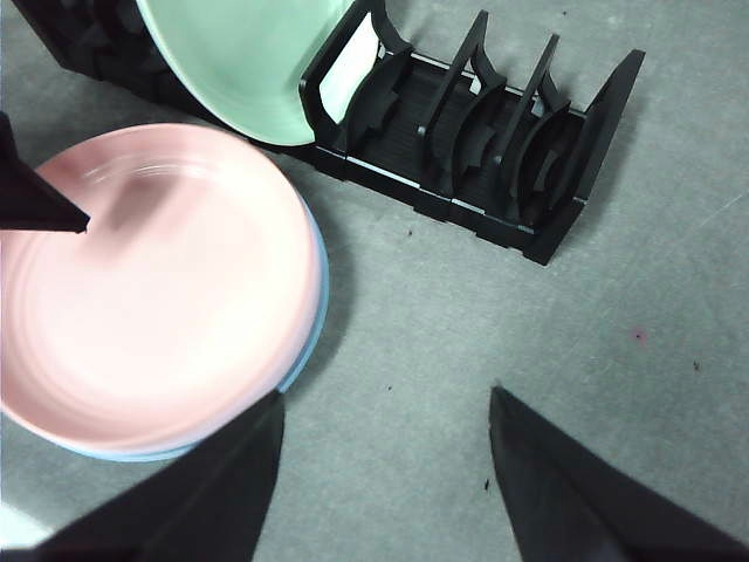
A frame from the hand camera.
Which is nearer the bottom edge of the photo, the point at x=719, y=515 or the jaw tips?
the point at x=719, y=515
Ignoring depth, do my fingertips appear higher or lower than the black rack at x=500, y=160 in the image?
lower
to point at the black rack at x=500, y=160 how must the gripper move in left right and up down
right 0.065 m, up 0.027 m
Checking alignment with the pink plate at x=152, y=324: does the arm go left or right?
left
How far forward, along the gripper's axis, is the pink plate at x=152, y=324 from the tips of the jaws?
0.193 m
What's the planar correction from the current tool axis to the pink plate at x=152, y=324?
left 0.144 m, down 0.073 m
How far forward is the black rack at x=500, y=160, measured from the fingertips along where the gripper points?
0.195 m
